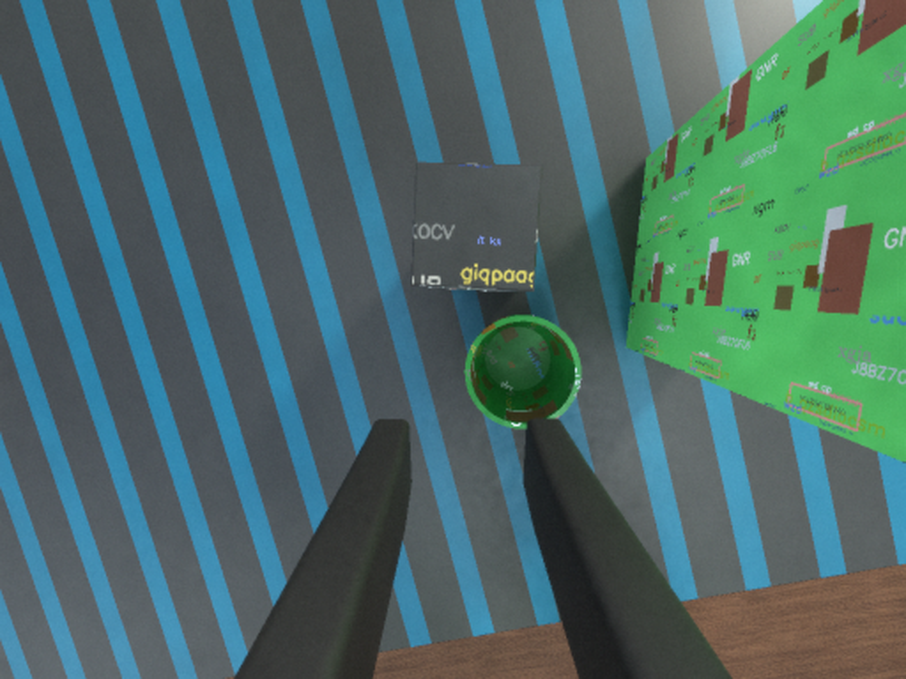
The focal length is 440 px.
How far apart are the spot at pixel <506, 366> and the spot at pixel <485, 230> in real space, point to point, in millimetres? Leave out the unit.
169
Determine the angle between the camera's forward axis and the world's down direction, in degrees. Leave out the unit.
8
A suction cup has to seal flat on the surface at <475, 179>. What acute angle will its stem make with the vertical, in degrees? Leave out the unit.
0
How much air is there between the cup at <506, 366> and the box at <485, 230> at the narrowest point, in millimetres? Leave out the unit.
14
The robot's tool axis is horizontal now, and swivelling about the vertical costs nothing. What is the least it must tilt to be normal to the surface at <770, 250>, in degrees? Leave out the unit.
0
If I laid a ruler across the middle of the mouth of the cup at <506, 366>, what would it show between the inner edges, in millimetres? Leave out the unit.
64
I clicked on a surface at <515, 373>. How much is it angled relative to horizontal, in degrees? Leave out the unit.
0
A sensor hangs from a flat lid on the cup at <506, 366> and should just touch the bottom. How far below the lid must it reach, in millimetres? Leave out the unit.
60
